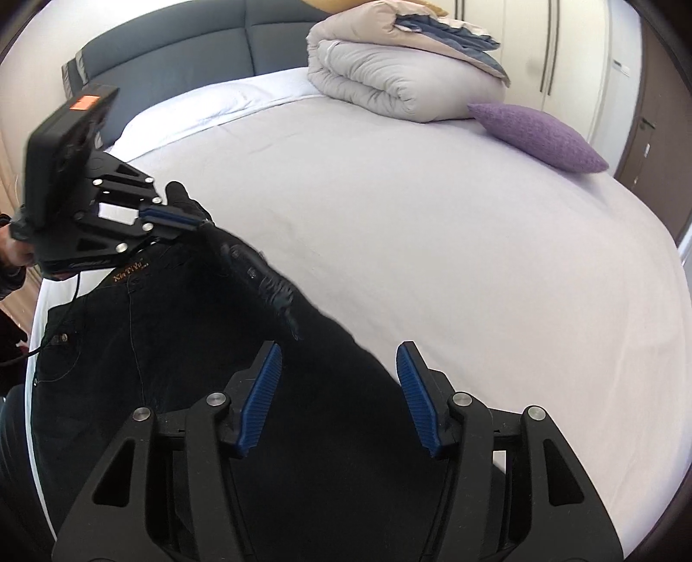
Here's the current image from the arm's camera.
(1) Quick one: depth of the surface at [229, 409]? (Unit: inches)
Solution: Roughly 2.8 inches from the viewpoint.
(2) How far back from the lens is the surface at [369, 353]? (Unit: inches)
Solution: The depth is 8.7 inches.
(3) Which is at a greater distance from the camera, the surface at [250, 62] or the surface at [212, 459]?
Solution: Farther: the surface at [250, 62]
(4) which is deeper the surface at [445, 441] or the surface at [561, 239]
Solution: That would be the surface at [561, 239].
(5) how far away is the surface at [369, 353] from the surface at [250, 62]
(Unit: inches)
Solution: Approximately 56.4 inches.
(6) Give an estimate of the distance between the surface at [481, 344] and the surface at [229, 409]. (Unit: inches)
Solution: Approximately 9.2 inches.
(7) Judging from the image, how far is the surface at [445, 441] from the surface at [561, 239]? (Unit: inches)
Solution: Roughly 17.3 inches in a straight line.
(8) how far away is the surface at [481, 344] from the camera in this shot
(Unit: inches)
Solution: About 9.0 inches.
